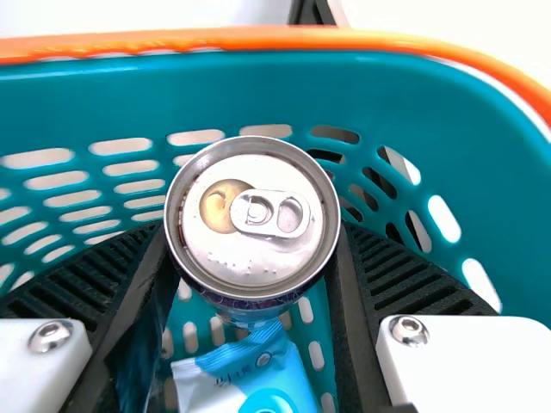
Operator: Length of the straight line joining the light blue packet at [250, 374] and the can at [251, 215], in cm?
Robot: 14.8
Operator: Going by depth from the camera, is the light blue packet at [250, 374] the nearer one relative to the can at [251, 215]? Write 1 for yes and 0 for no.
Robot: 0
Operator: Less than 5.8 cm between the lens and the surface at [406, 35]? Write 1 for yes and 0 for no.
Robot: 0
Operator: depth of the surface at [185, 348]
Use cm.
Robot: 24.8
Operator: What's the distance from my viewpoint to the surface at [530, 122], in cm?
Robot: 11.1
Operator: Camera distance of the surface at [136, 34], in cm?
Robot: 11.7
